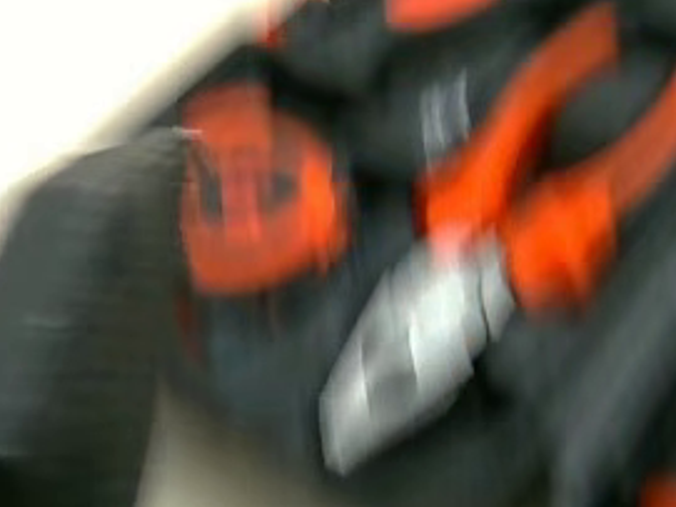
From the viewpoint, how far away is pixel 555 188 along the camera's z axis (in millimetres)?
221

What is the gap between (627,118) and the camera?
22.9cm

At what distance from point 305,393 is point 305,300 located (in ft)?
0.076

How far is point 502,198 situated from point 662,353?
0.060 metres

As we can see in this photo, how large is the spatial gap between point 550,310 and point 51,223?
0.438 feet

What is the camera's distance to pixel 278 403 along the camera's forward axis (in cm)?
19.1

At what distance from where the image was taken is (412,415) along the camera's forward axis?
181mm

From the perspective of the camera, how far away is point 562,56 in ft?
0.817

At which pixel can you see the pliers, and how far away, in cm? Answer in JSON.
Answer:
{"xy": [507, 211], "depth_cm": 21.5}

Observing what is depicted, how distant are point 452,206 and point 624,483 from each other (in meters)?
0.076

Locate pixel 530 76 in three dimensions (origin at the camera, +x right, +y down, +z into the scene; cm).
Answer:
(4.9, -4.5, 24.5)

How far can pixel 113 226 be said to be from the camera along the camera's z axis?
0.075 metres

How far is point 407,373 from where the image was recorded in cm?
18.6

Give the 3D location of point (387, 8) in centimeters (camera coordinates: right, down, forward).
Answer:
(1.4, -6.6, 26.2)

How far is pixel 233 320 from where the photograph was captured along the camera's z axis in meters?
0.207
